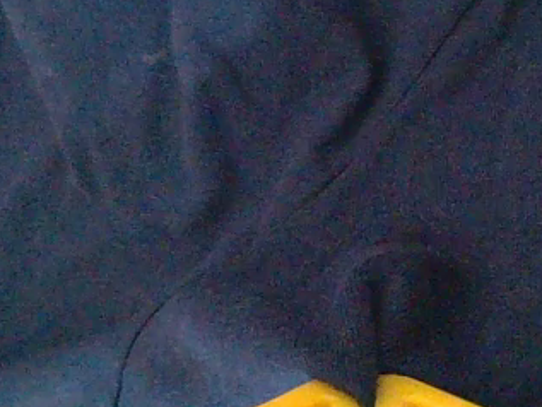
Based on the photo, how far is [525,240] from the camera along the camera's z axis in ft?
0.506

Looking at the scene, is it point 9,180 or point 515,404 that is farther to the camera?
point 9,180

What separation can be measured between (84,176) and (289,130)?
0.279 feet

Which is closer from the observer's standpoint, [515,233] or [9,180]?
[515,233]

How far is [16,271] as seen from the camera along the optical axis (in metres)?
0.264

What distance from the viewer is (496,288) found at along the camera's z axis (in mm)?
157

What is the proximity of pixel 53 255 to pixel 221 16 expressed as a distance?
0.117m

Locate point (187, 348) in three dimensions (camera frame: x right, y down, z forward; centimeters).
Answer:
(-2.2, 3.9, 19.2)

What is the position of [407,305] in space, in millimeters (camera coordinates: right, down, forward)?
(32, 24, 154)

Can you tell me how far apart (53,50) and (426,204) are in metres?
0.130

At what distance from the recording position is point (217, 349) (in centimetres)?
17.7

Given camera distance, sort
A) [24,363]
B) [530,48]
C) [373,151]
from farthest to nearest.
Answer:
[24,363] > [373,151] > [530,48]

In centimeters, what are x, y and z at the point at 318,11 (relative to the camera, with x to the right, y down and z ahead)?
(1.2, -4.9, 16.9)

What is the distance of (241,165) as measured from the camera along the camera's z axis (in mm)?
193

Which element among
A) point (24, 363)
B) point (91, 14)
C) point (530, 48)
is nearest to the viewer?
point (530, 48)

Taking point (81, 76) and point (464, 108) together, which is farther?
point (81, 76)

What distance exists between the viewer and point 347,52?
0.169 m

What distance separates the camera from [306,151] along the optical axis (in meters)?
0.180

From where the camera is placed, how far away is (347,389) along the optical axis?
0.283ft

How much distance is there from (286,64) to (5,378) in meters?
0.164

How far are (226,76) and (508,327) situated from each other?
0.325ft

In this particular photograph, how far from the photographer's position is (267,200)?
0.190 m
